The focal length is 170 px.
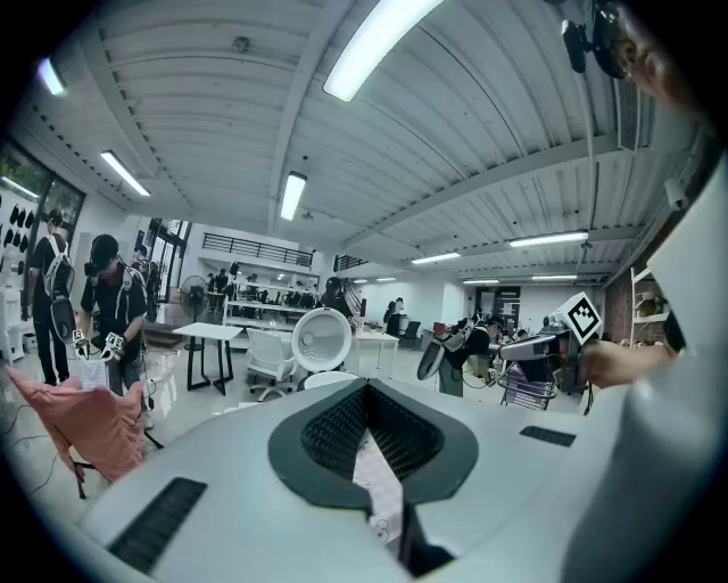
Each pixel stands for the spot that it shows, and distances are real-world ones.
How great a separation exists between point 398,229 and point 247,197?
2856 millimetres

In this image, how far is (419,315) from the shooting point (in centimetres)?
486.0

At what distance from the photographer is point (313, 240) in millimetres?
4058

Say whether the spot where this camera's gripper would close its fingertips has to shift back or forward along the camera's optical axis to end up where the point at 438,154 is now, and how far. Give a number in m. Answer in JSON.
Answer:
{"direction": "forward", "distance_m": 1.310}

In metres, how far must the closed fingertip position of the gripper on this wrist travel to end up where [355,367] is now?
3.198

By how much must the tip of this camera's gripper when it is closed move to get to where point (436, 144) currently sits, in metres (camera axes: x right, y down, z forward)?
(0.709, -1.535, 1.183)

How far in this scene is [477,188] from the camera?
1.559 m

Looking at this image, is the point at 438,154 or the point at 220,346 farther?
the point at 220,346

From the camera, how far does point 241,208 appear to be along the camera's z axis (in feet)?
9.138

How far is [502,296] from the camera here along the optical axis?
439.5 centimetres

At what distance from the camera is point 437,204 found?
204.7 cm

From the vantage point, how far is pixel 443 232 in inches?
124.14

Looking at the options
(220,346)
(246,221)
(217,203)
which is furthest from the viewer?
(246,221)

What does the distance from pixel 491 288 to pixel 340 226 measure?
465.4 centimetres

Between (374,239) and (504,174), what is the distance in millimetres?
2715

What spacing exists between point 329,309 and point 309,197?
254.0 centimetres

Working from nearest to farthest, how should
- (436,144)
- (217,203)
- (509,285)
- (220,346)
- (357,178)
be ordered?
(436,144) → (220,346) → (357,178) → (217,203) → (509,285)

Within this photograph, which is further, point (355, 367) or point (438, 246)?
point (438, 246)

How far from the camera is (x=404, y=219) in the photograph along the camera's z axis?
258.8cm

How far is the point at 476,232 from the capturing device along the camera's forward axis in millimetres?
2854

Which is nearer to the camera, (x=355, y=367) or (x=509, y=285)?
(x=355, y=367)

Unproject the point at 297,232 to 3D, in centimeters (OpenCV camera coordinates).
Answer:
(-156.7, -149.6, 385.5)

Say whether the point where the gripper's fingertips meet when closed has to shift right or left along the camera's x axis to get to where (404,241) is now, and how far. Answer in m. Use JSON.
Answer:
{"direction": "right", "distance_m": 0.921}

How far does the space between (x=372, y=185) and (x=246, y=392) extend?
3.166 m

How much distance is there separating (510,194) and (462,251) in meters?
2.089

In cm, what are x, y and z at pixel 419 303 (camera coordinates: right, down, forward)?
(163.9, 24.0, 488.9)

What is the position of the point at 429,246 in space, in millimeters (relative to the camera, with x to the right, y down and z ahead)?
(1578, -1159, 3866)
